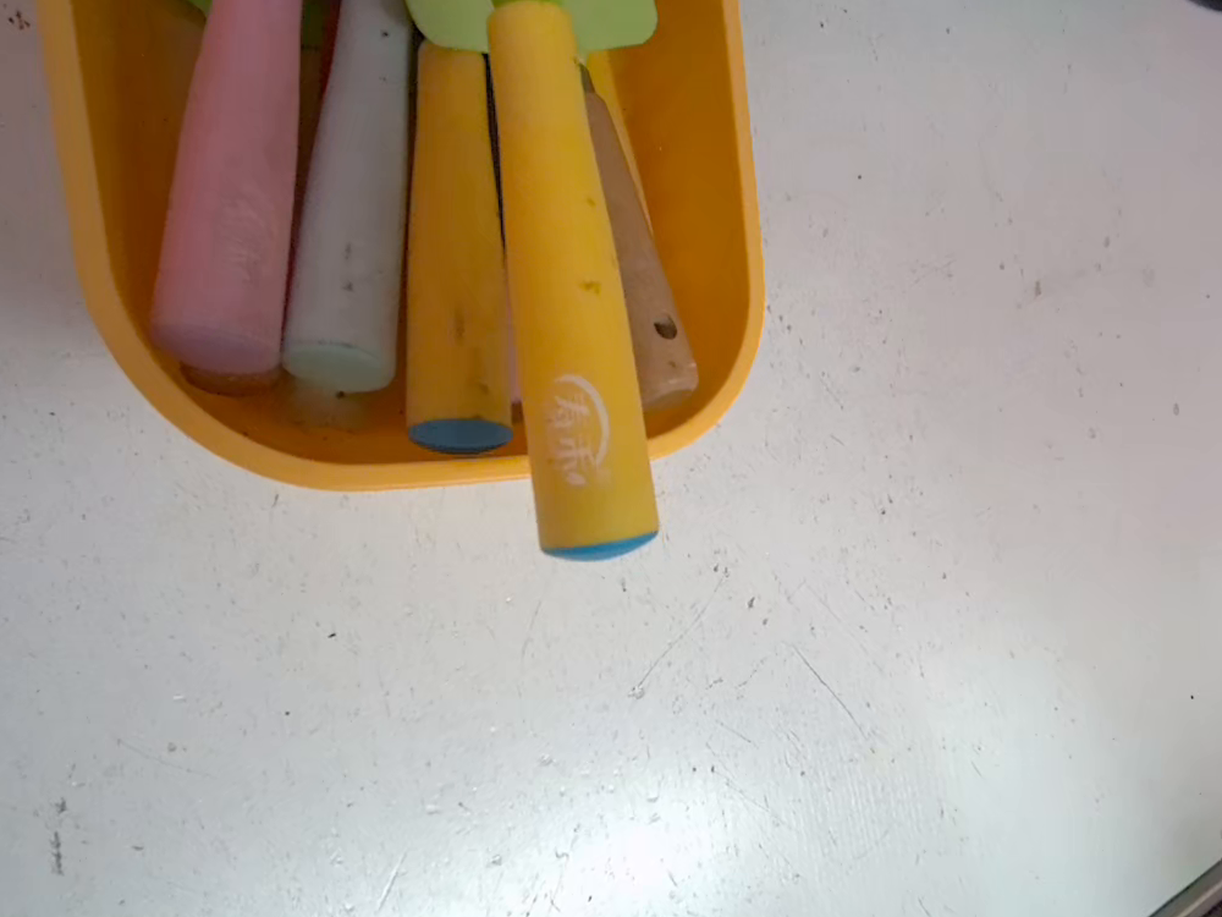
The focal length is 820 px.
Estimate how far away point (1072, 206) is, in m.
0.421
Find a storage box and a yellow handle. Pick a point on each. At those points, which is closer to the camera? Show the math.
Storage box: pixel (99, 97), depth ≈ 17.5 cm
Yellow handle: pixel (579, 393), depth ≈ 15.4 cm
Comparison: 15.4 < 17.5
Answer: yellow handle
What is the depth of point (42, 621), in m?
0.208
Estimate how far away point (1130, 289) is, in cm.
44.6
